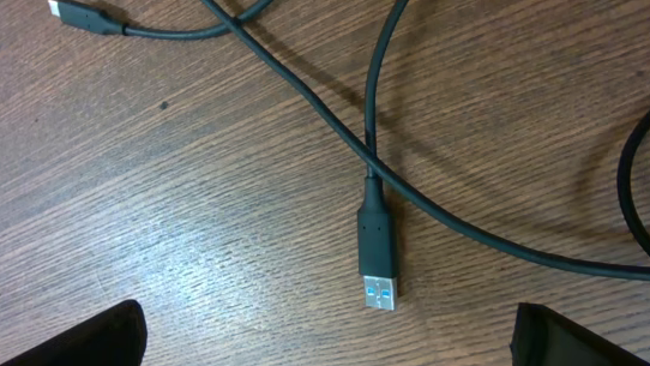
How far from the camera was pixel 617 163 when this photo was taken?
0.13m

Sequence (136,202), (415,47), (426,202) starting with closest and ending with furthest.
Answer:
(426,202) → (415,47) → (136,202)

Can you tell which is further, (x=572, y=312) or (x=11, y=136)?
(x=11, y=136)

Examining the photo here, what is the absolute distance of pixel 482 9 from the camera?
0.470 feet

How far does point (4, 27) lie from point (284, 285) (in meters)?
0.21

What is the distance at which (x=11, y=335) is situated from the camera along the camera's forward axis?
0.685 feet

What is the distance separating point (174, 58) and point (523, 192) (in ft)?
0.53

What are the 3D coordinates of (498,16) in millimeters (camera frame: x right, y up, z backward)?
(65, 62, -142)

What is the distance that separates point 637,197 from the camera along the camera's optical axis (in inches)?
4.98

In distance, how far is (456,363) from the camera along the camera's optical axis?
0.14m

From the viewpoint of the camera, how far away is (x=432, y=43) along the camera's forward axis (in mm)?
149

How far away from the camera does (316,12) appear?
0.16m

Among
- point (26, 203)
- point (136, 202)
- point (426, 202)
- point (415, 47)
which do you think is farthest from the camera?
point (26, 203)

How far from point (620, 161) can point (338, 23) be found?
11.5cm

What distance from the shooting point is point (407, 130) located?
150mm

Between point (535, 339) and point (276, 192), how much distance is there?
0.11m

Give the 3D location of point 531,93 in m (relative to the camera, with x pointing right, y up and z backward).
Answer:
(0.075, 0.033, -0.138)

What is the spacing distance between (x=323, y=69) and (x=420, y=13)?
4.4 cm

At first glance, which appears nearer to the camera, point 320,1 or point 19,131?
point 320,1

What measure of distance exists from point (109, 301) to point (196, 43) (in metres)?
0.13

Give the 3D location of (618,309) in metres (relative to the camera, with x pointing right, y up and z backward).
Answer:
(0.099, -0.042, -0.127)

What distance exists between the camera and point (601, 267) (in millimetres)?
122

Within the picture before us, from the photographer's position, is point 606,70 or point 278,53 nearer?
point 606,70
